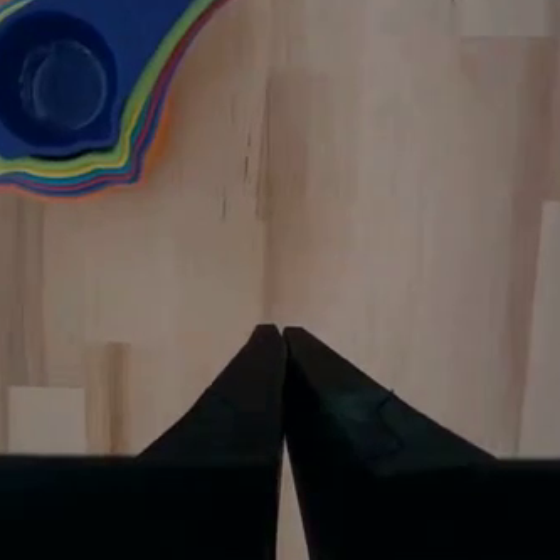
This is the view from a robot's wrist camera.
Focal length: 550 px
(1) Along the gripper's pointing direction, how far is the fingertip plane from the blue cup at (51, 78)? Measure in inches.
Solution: 4.9 inches
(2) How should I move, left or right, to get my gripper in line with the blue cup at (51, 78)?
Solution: Left
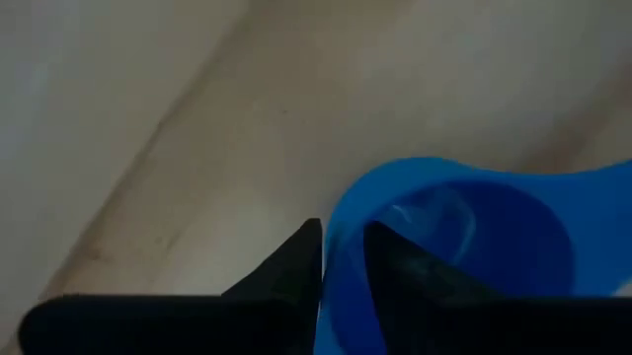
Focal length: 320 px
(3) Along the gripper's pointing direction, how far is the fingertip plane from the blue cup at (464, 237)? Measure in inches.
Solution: 0.9 inches
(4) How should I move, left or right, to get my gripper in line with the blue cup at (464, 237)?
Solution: Right
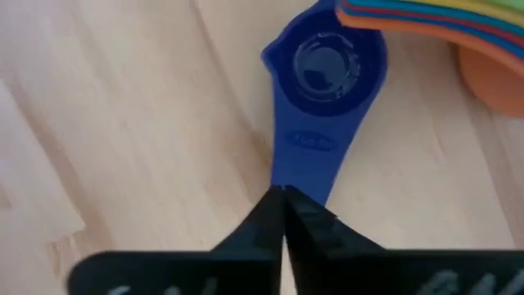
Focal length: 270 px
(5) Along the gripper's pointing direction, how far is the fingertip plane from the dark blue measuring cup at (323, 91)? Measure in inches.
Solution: 1.5 inches
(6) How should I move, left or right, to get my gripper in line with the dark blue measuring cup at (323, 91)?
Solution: Right
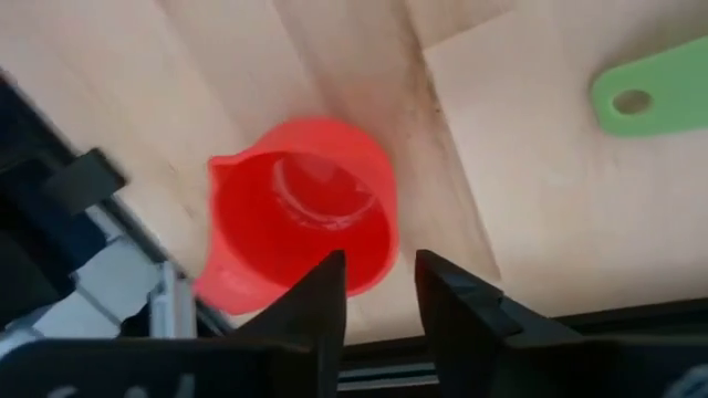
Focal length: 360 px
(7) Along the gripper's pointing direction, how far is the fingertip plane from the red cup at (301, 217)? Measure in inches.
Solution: 2.9 inches
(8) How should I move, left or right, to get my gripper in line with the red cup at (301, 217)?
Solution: Left
